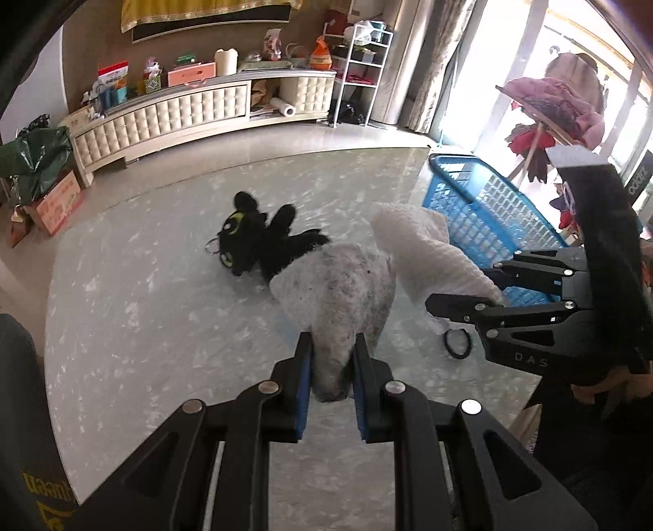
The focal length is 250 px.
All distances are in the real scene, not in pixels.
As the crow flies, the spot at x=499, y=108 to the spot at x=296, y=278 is 79 inches.
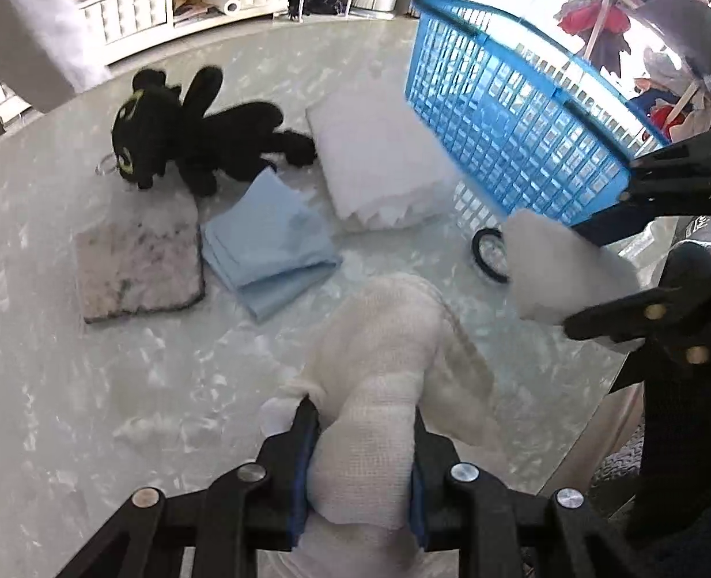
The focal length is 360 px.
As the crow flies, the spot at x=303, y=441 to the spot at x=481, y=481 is 2 inches.
